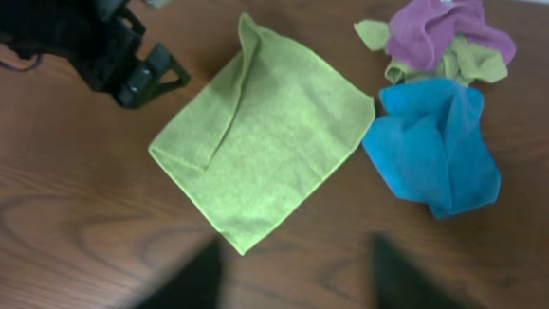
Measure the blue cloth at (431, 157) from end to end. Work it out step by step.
True size ≈ 18.7 cm
Endpoints: (415, 83), (444, 217)
Size in the image = √((444 − 415)² + (217 − 83)²) = 137 px
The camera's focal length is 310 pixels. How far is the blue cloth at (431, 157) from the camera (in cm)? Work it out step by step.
Distance from the camera = focal length × true size ÷ size in the image = 310 × 18.7 ÷ 137 = 42.3 cm
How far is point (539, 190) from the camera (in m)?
0.429
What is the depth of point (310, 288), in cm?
37.7
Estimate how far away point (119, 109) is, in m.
0.481
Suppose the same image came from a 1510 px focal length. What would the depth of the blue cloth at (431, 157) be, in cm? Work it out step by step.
Distance from the camera = focal length × true size ÷ size in the image = 1510 × 18.7 ÷ 137 = 206.1 cm
